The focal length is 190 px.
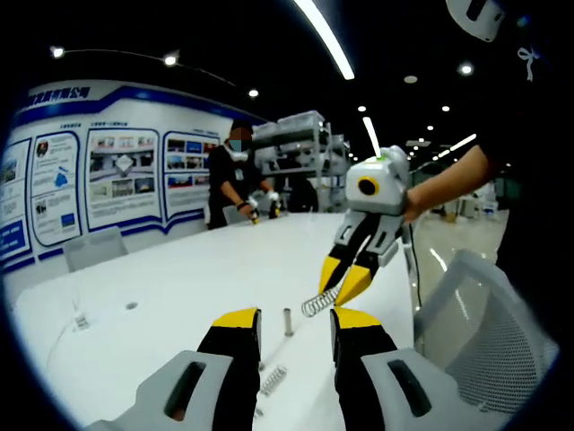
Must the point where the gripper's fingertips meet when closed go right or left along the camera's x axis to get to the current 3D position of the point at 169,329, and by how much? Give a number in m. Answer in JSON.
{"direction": "left", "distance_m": 0.256}

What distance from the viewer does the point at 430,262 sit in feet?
6.86

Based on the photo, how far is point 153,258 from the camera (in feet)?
2.26

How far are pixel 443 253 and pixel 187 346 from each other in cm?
324.0

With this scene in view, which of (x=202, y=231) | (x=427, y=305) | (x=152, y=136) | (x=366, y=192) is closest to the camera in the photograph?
(x=366, y=192)

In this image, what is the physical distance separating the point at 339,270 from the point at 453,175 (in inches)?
9.64

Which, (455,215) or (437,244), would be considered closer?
(437,244)

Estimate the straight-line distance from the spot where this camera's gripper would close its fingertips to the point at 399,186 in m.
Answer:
0.18

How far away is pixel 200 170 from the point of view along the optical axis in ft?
7.57

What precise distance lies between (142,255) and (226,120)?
2578 mm

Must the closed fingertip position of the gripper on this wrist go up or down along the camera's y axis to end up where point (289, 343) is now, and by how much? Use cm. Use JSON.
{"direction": "down", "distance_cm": 15.0}

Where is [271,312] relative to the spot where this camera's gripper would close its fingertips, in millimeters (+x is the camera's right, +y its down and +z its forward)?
(-49, 136, 252)

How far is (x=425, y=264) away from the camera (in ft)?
6.79

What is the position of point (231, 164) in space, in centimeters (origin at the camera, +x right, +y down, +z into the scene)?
(-49.8, -45.0, 145.6)

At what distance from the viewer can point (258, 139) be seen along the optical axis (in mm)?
2649

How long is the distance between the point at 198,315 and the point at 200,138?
2549 mm

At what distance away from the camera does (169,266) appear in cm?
60.9

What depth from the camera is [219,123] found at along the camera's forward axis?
2488mm

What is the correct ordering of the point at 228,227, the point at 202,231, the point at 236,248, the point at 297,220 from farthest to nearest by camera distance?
the point at 202,231 > the point at 297,220 > the point at 228,227 > the point at 236,248

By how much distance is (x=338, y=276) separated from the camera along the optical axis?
20.6 centimetres

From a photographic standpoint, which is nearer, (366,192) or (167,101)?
(366,192)

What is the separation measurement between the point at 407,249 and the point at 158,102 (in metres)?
2.83

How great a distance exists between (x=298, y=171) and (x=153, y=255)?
1.95 m

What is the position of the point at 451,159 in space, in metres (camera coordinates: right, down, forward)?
(4.897, -1.867, 4.125)

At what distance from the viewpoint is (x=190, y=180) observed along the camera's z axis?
2.19 meters

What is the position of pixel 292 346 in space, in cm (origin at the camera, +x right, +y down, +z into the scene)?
(0.0, 21.0, 26.7)

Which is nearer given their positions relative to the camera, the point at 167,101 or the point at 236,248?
the point at 236,248
